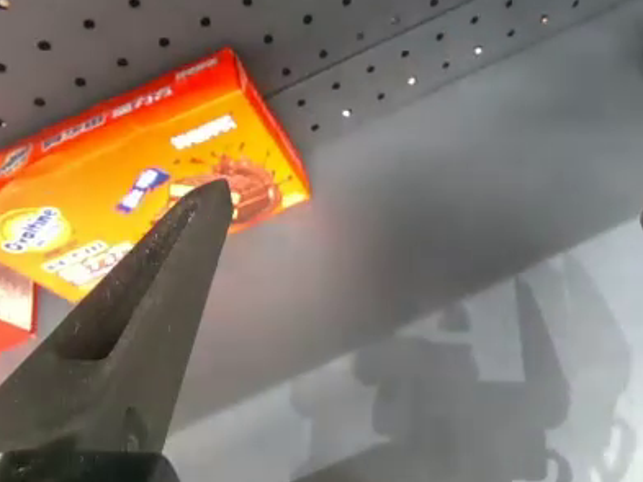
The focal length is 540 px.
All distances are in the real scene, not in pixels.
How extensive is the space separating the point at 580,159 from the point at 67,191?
29.3cm

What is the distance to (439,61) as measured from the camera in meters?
0.34

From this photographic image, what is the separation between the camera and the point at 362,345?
11.67 inches

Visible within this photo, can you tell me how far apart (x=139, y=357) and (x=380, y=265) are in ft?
0.78

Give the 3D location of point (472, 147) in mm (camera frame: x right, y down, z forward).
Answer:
(97, -60, 331)

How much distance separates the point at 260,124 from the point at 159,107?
0.05 m

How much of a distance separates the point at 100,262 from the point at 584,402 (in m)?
0.29

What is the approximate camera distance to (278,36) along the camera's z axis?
1.020 feet

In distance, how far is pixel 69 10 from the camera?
0.950ft

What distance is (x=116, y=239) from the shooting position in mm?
346

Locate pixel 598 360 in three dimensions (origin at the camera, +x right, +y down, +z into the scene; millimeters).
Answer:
(136, 59, 247)

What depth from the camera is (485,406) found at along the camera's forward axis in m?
0.26

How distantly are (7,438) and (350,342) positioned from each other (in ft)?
0.78

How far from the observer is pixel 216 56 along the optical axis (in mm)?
305

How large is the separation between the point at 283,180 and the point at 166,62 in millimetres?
93

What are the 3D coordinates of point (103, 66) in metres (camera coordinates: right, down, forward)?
(-0.119, -0.097, 0.310)

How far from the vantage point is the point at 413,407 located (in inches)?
10.66

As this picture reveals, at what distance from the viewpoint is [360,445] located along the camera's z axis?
27.1 cm
